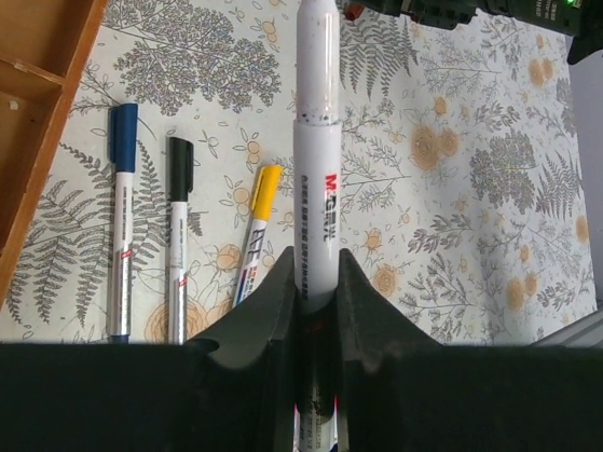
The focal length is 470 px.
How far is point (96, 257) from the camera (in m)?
0.262
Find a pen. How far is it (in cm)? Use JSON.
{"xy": [122, 145], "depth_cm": 26.8}
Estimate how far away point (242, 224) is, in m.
0.324
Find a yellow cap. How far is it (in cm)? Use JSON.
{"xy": [268, 181], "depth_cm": 33.0}
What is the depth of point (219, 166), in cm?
31.7
